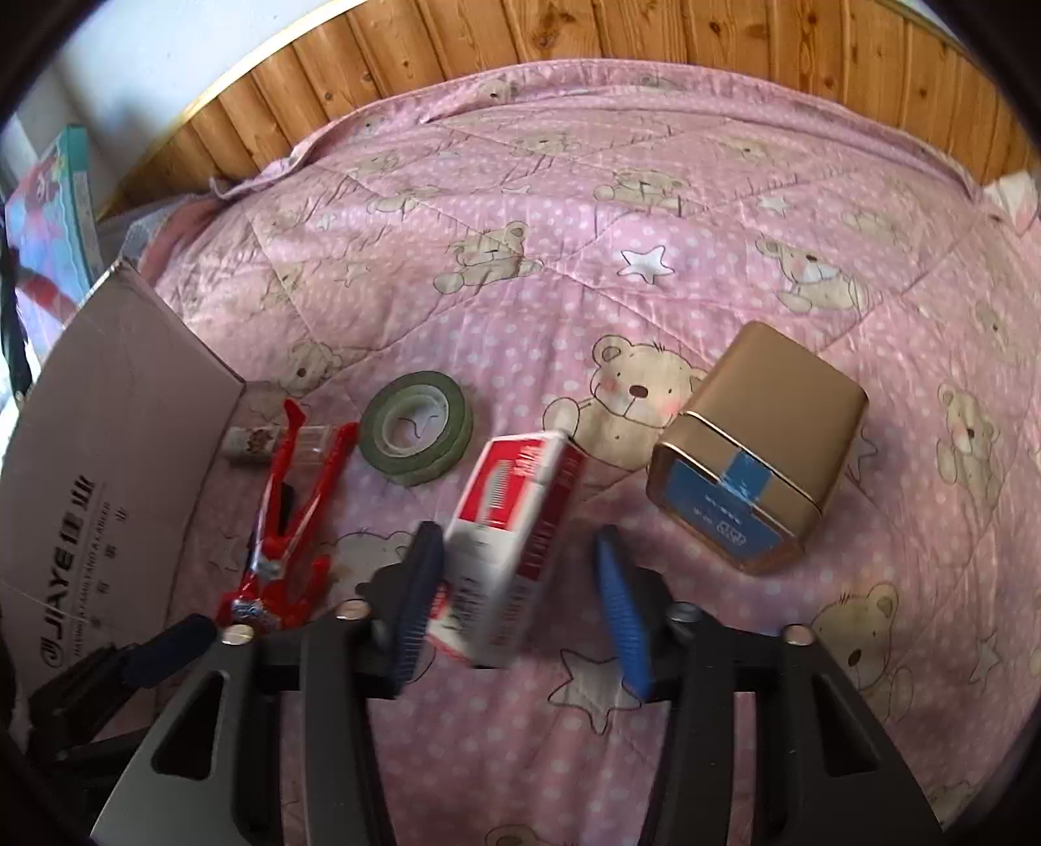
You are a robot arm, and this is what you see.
How many mm is the green tape from the camera along each axis? The axes are x right, y forward, z up; give signed x, y, z.
-38, 161, 0
